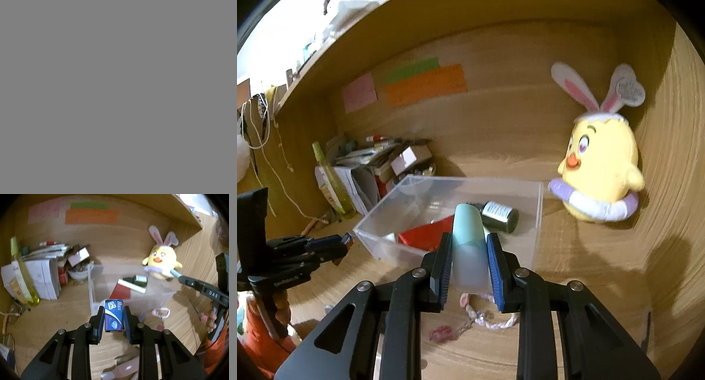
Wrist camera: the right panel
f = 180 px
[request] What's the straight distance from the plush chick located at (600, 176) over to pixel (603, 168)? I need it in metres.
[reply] 0.011 m.
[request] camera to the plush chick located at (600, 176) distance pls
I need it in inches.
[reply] 7.6 in.
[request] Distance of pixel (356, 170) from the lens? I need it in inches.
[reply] 13.3 in.
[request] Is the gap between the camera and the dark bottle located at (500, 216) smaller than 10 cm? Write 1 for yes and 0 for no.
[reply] 0
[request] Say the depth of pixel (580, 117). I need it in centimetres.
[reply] 22.9 cm.
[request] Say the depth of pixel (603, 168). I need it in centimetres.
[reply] 18.9 cm.
